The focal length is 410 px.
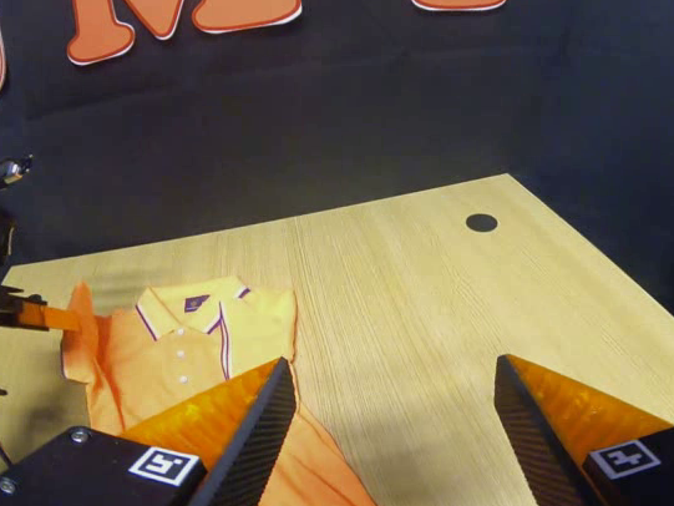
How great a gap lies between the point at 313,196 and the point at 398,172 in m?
0.15

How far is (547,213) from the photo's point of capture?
0.59 m

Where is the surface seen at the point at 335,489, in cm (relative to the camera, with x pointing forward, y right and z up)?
(29.4, -0.9, -23.6)

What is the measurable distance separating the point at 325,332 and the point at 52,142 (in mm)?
539

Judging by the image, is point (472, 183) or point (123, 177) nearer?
point (123, 177)

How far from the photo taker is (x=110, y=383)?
423 millimetres

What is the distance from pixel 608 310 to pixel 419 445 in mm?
290

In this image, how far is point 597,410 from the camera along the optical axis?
3.70 inches

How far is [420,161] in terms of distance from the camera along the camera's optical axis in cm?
65.7

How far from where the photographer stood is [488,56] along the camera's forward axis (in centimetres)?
51.8

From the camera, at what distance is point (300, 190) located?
2.170 feet

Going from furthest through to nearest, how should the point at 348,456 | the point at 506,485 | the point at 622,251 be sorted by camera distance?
1. the point at 622,251
2. the point at 348,456
3. the point at 506,485

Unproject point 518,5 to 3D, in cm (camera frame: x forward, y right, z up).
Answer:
(45.1, 27.1, 42.0)

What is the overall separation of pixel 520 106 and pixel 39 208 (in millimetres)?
907

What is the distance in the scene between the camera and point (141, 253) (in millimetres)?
668

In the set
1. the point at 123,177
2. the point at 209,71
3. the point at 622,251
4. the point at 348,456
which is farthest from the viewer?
the point at 622,251

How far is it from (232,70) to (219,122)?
93 mm

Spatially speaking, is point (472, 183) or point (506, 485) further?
point (472, 183)

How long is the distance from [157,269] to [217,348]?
23.8 cm

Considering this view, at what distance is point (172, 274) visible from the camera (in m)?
0.61

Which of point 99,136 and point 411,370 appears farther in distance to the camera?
point 99,136

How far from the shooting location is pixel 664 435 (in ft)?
0.21

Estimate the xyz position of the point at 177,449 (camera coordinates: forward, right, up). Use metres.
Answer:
(0.091, -0.044, -0.062)
